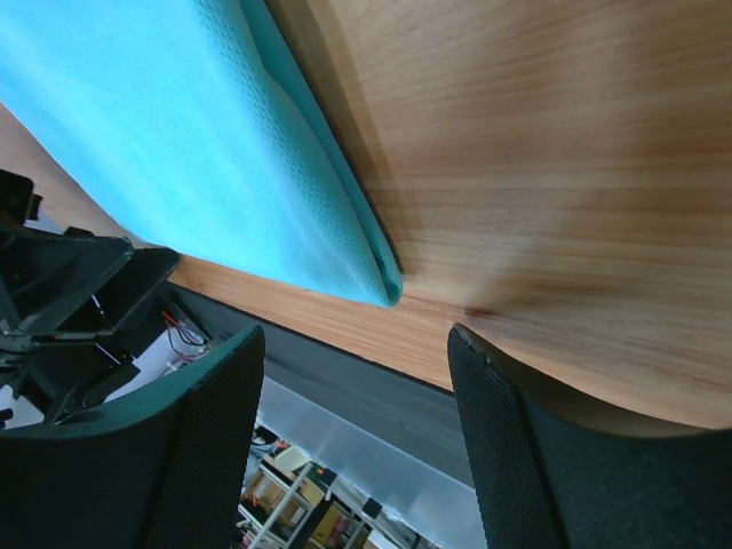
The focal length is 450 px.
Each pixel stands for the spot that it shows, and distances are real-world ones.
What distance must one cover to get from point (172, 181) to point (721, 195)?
17.2 cm

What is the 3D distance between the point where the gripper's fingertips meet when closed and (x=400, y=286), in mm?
21

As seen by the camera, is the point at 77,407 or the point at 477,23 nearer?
the point at 477,23

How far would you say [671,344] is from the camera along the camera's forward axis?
102mm

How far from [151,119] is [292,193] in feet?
0.213

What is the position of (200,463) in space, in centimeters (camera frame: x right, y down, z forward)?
(-3.2, 3.8, 8.8)

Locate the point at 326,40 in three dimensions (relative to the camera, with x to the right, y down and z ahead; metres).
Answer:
(-0.008, -0.051, 0.098)

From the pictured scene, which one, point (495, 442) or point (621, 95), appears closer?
point (621, 95)

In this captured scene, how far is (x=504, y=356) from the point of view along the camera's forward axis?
0.110 m

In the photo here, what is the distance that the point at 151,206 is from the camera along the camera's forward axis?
0.219 metres

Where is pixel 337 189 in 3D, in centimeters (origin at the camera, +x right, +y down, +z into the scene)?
(-0.6, -2.2, 11.9)

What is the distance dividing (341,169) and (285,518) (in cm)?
473.2

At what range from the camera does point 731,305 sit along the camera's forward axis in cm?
8.5

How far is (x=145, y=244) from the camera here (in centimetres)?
36.9

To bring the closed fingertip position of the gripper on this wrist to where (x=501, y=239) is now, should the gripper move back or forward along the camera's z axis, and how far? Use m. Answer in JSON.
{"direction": "back", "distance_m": 0.038}

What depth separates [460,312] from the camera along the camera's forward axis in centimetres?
14.9

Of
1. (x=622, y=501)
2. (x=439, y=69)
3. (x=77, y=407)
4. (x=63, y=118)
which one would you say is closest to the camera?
(x=622, y=501)

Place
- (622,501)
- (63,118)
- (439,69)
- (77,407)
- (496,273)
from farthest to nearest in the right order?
(77,407), (63,118), (496,273), (439,69), (622,501)

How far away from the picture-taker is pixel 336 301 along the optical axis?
0.677 ft

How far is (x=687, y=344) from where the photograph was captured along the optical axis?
0.099 metres

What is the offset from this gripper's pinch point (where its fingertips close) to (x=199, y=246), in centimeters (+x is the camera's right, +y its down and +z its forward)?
(-7.6, -3.3, 6.3)

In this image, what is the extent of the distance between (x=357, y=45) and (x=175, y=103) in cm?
6.5

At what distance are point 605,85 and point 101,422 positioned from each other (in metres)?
0.096

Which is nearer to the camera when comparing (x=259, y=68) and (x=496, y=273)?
(x=259, y=68)

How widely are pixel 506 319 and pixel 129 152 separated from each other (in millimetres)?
161

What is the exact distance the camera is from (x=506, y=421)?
0.303 feet

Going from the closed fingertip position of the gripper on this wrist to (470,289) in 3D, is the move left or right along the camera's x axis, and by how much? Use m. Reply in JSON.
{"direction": "right", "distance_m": 0.034}
